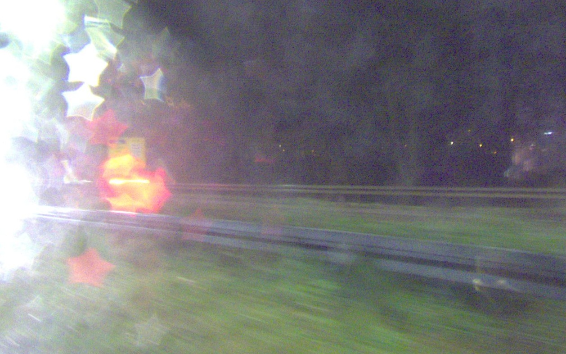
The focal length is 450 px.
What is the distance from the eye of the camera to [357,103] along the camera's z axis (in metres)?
21.3

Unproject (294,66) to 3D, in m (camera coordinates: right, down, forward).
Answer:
(0.05, -0.53, 2.23)

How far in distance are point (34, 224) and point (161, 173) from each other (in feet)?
77.8

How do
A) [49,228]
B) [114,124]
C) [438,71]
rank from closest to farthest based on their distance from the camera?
[114,124]
[49,228]
[438,71]

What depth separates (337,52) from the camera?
241cm

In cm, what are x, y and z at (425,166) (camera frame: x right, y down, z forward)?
(641, -44, 2002)

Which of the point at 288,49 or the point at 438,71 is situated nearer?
the point at 288,49

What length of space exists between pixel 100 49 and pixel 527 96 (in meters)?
36.3

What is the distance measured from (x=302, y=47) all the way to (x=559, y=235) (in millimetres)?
2189

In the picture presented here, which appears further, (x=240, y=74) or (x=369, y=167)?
(x=369, y=167)

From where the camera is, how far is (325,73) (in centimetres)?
228

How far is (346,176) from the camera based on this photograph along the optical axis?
20.3m

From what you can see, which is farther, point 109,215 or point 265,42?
point 109,215

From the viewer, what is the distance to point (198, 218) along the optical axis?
5464mm

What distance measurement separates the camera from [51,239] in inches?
320

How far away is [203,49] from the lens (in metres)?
2.16

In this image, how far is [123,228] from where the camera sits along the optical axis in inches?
264

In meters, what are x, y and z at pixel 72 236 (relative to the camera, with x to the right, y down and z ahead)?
(-3.62, 0.99, 7.78)

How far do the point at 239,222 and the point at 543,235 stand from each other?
9.85 ft

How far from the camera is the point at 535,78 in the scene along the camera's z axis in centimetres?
3369

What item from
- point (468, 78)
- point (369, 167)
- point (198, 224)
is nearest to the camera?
point (198, 224)

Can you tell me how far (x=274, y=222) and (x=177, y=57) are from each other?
128 inches

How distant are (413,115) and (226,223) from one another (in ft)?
53.2
